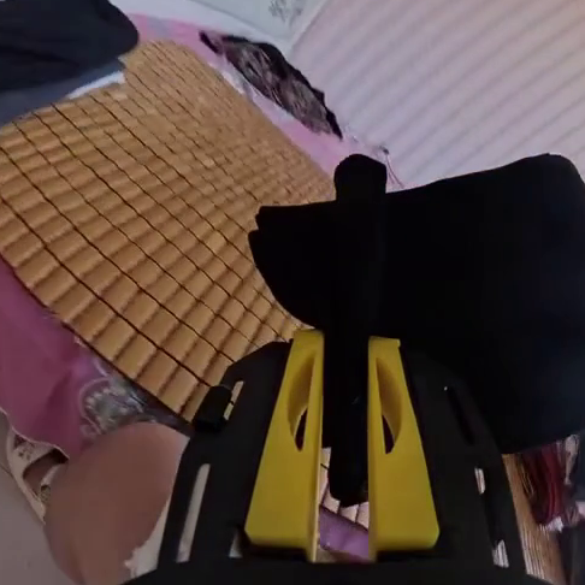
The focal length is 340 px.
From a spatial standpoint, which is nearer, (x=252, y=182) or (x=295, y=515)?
(x=295, y=515)

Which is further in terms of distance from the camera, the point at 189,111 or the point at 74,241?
the point at 189,111

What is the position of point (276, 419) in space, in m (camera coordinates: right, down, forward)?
(-0.005, 0.032, 0.083)

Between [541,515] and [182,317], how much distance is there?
3.005 feet

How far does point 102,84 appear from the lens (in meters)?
0.453

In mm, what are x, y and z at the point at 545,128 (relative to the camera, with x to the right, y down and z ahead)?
(1427, -1027, 1504)

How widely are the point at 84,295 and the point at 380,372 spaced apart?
282mm

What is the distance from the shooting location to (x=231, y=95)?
0.846m

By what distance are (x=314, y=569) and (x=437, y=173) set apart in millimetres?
2179

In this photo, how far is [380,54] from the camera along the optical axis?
164.3 centimetres

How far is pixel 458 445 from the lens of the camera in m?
0.069

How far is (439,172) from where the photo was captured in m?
1.877

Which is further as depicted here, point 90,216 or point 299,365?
point 90,216

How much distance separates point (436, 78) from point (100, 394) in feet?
6.911

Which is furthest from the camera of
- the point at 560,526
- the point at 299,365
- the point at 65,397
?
the point at 560,526

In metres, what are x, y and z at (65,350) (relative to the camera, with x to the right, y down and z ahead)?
(-0.198, 0.044, 0.257)

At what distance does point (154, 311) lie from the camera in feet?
1.042

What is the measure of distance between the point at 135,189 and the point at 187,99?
0.378m

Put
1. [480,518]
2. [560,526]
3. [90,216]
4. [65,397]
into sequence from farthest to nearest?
[560,526] → [90,216] → [65,397] → [480,518]

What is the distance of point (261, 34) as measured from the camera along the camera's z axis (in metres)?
1.375

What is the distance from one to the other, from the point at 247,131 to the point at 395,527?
32.72 inches

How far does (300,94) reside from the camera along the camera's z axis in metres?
1.163

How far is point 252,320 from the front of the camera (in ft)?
1.303
